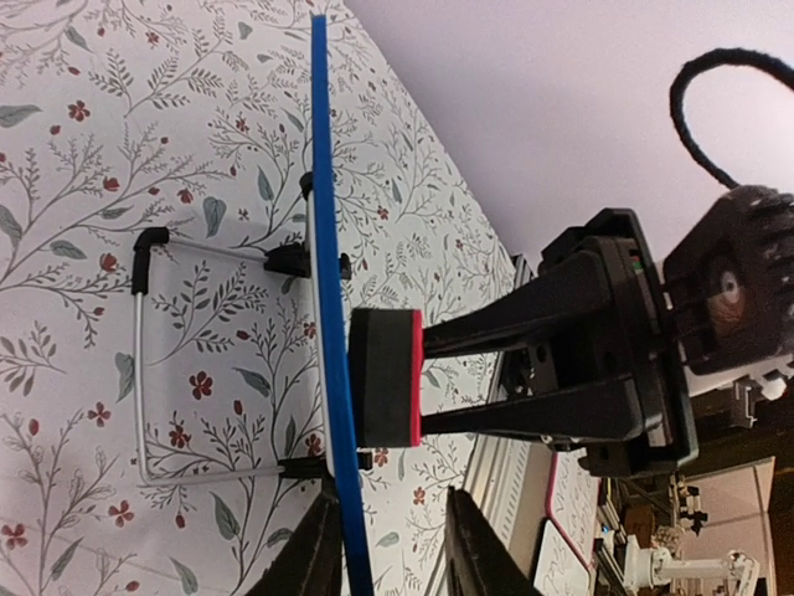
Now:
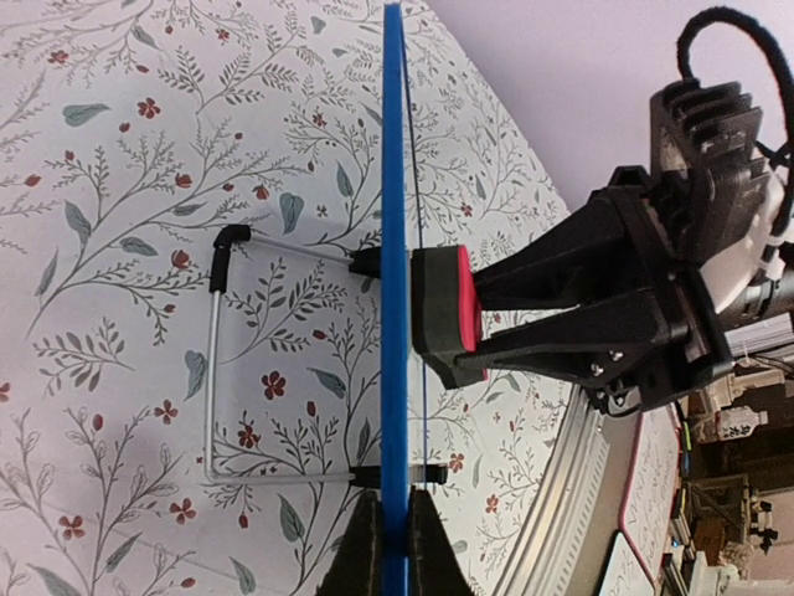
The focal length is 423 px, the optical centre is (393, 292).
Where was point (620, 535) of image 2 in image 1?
[549, 523]
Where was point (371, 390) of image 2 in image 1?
[295, 390]
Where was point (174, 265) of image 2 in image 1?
[102, 268]
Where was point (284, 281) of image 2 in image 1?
[208, 283]
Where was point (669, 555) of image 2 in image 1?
[600, 540]
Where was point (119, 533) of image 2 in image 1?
[61, 539]
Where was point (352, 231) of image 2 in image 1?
[273, 234]
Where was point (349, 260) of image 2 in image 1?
[265, 258]
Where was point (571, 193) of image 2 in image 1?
[486, 196]
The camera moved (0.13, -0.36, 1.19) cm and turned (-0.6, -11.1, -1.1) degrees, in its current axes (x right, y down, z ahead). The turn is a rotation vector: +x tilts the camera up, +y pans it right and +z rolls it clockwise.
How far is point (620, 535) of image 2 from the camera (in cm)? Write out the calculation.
Match in image 1: (549, 523)
Lens distortion: too large to triangulate
Depth ~ 48.1 cm
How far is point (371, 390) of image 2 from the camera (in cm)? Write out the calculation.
Match in image 1: (295, 390)
Lens distortion: small
Without the rotation = (295, 390) rotated by (0.6, 11.1, 1.1) degrees = (377, 382)
Parallax in y = 382 - 390 = -8 px, too small to triangulate
Depth ~ 29.1 cm
